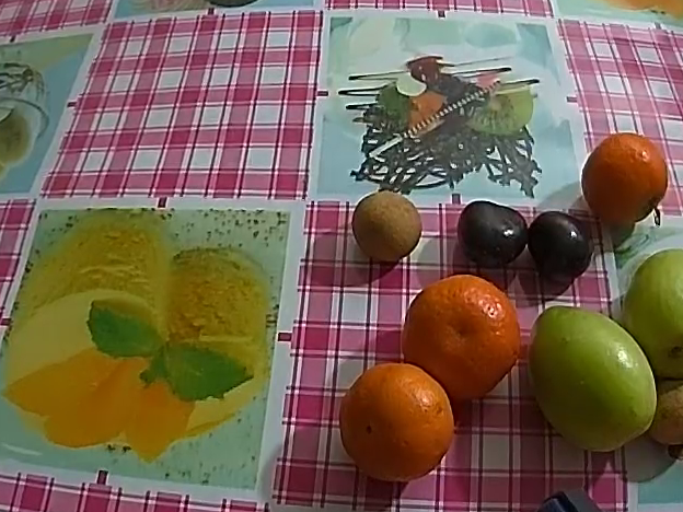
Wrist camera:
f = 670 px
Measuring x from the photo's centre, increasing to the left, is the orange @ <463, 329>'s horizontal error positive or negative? Negative.
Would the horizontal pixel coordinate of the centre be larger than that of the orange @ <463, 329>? No.
